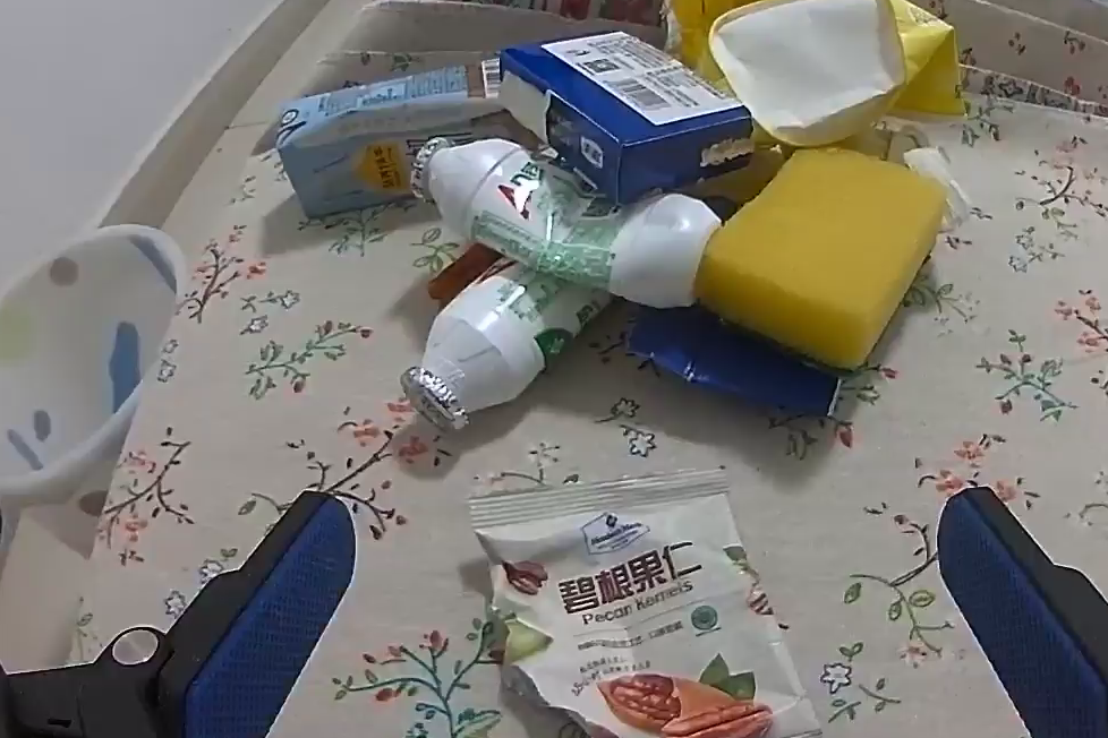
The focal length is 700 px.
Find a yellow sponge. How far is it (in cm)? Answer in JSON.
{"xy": [812, 264], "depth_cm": 21.1}
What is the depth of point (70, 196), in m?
0.639
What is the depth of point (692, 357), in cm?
22.6
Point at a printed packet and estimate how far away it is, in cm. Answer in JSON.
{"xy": [630, 601], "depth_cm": 18.6}
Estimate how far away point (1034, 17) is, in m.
0.333
